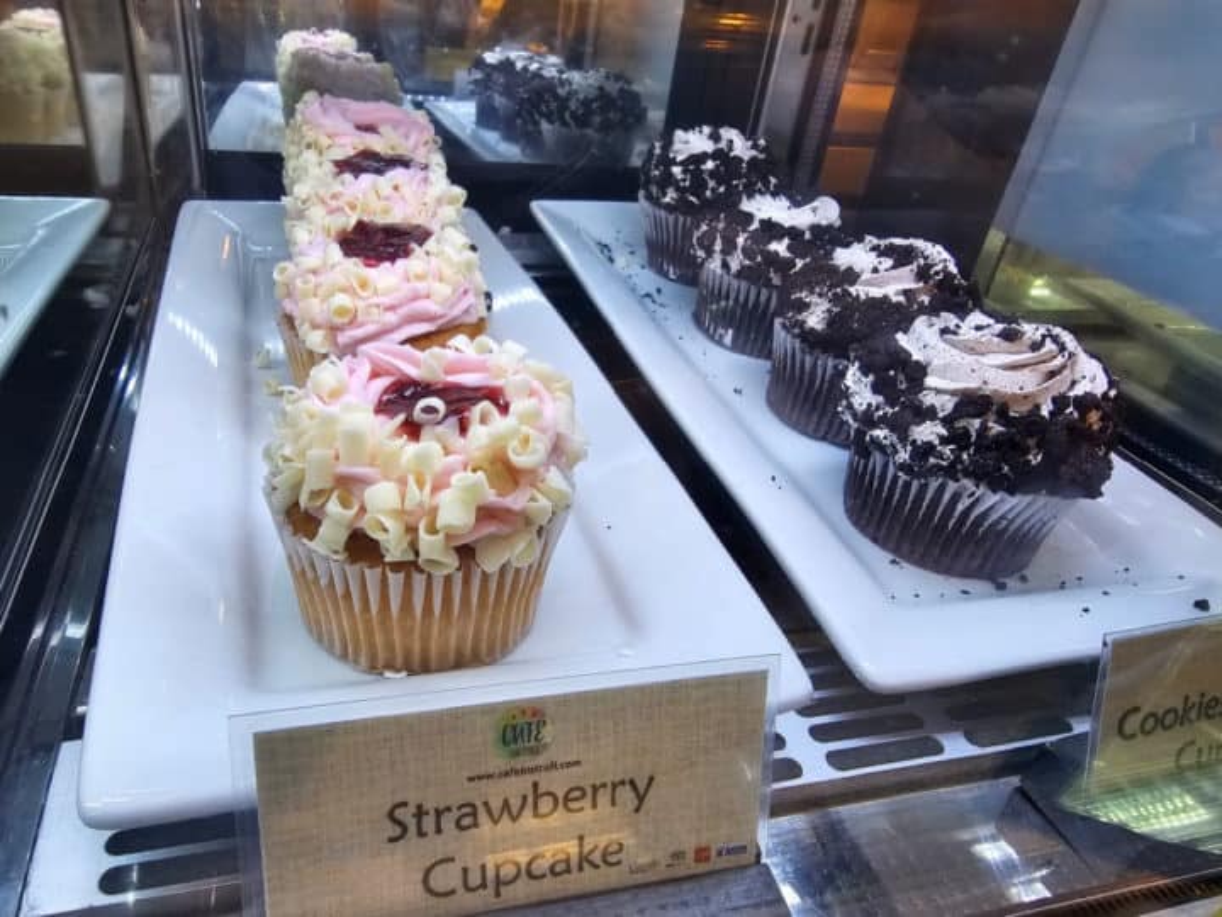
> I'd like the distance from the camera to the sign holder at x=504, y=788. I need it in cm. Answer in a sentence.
The depth of the sign holder at x=504, y=788 is 28.5cm.
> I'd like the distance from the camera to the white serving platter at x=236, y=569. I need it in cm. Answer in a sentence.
The depth of the white serving platter at x=236, y=569 is 38.6cm.
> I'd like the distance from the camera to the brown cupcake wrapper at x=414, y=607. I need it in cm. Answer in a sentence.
The depth of the brown cupcake wrapper at x=414, y=607 is 36.0cm.
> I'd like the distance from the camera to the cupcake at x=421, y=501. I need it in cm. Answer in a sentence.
The depth of the cupcake at x=421, y=501 is 34.4cm.
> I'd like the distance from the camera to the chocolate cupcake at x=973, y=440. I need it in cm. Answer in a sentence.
The depth of the chocolate cupcake at x=973, y=440 is 42.3cm.
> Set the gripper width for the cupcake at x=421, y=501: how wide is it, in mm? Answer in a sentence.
The cupcake at x=421, y=501 is roughly 81mm across.
